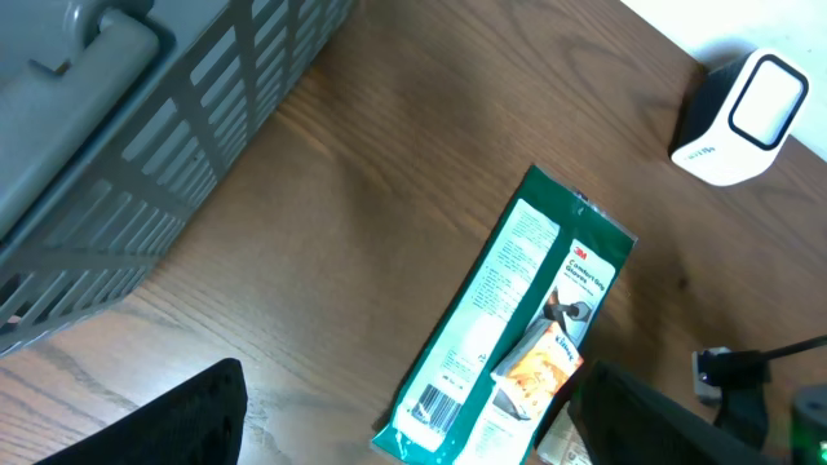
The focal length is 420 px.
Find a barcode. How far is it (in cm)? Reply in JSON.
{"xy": [434, 412], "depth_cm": 36.0}
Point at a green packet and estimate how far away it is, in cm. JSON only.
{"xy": [558, 247], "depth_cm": 41.6}
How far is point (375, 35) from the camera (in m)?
0.400
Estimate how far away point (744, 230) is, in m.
0.505
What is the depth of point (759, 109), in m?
0.432
